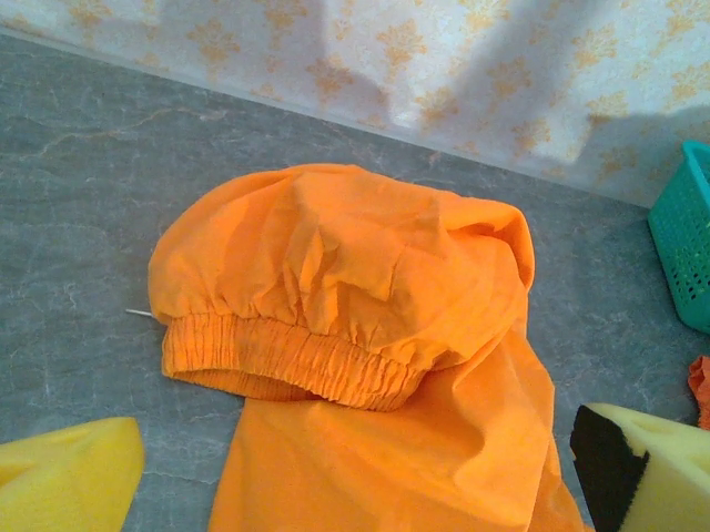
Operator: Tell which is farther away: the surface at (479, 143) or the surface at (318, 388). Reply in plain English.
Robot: Out of the surface at (479, 143) and the surface at (318, 388), the one further from the camera is the surface at (479, 143).
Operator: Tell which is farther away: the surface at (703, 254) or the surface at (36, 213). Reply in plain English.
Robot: Out of the surface at (703, 254) and the surface at (36, 213), the one further from the camera is the surface at (703, 254).
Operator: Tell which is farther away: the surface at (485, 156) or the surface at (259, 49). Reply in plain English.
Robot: Out of the surface at (485, 156) and the surface at (259, 49), the one further from the camera is the surface at (485, 156).
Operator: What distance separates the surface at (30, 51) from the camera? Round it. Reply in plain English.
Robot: The distance between the lens and the surface at (30, 51) is 47cm.
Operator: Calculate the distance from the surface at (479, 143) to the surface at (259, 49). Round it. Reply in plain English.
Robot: The surface at (479, 143) and the surface at (259, 49) sit about 32cm from each other.
